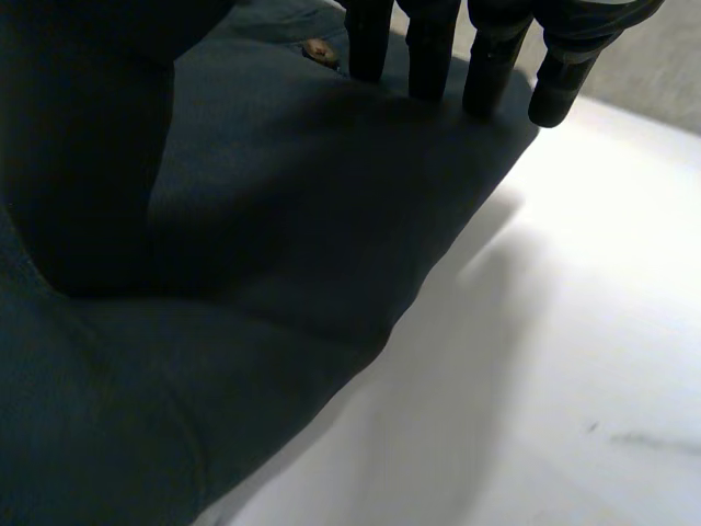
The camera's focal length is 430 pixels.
### Point column 633, row 168 is how far from the camera? No need to be exact. Don't use digits.
thirty-four centimetres

### please estimate depth for point column 565, row 176
No need to be exact. Don't use digits.
thirty centimetres

### Need depth of point column 627, row 143 from the camera. No need to be exact. Don't use digits.
forty centimetres

### camera to point column 670, row 75 distance pls
No need to be exact. Don't use digits.
forty-nine centimetres

### Of point column 696, row 221 and point column 571, row 159, which lies nearer to the camera?
point column 696, row 221

